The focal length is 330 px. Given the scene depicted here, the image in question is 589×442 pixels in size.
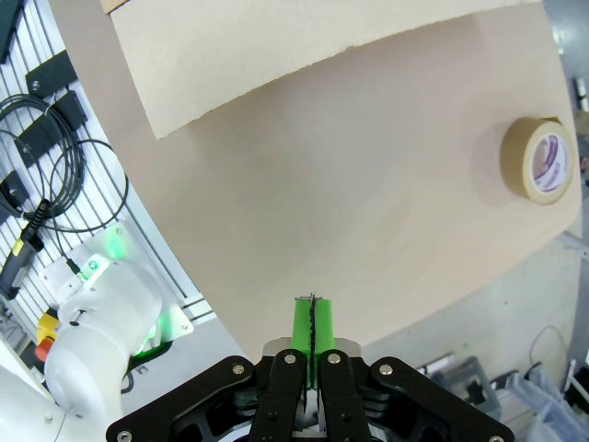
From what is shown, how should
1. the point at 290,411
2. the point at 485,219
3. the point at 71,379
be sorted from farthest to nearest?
the point at 485,219, the point at 71,379, the point at 290,411

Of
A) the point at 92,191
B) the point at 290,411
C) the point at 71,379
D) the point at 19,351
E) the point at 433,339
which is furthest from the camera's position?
the point at 433,339

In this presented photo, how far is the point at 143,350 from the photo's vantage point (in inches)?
21.89

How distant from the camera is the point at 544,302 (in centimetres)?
163.4

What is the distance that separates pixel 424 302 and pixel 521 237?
0.598ft

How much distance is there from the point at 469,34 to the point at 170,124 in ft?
1.154

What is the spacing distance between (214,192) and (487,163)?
0.337 meters

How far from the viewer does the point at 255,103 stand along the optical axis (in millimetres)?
325

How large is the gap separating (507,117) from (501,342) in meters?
1.861

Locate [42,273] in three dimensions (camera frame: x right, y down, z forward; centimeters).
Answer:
(-48.0, 8.3, 50.3)

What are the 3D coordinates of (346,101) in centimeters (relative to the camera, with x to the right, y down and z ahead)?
(5.4, -13.5, 33.3)

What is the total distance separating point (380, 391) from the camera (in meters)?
0.093

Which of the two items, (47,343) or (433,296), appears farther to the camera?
(47,343)

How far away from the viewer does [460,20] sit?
0.999 feet

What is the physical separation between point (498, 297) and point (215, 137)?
5.820 ft

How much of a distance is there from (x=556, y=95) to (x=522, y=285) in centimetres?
159.4

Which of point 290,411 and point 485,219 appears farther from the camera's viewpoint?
point 485,219

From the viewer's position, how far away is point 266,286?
402 millimetres

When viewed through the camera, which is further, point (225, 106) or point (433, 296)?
point (433, 296)

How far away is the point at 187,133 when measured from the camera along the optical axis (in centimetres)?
32.8

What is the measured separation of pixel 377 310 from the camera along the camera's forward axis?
43.3 cm

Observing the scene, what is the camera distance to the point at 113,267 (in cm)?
49.3

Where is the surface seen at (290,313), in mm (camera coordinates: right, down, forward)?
(-6, 108, 420)
